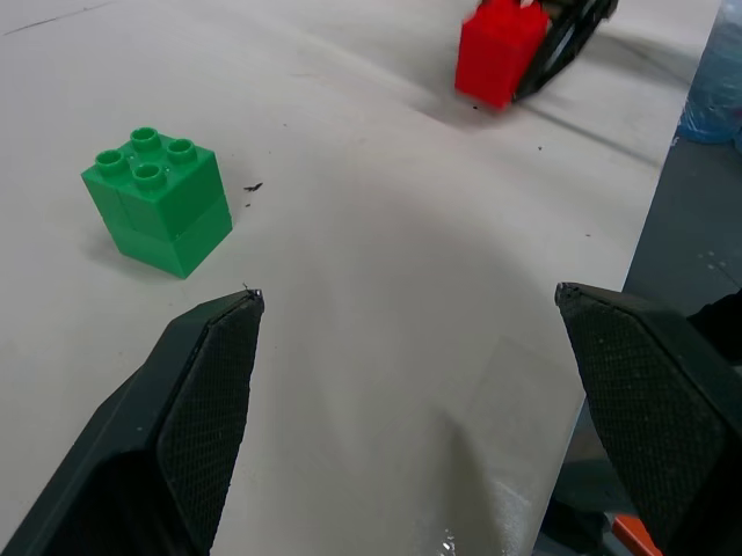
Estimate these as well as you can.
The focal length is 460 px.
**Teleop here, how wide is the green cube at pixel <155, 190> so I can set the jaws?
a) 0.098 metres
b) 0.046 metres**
b)

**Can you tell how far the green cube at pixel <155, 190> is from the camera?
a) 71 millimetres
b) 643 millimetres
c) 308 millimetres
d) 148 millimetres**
d)

